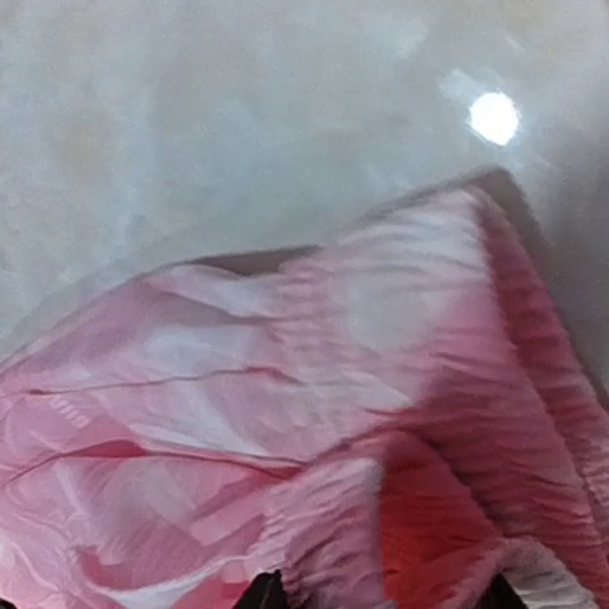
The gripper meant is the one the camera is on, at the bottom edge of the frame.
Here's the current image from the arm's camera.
Figure out whether the pink cloth at [256, 381] lies left or right of the hand.
=> left
If the gripper moves 3 centimetres in the direction it points, is it still short of the pink cloth at [256, 381], or not? Yes or no?
=> yes
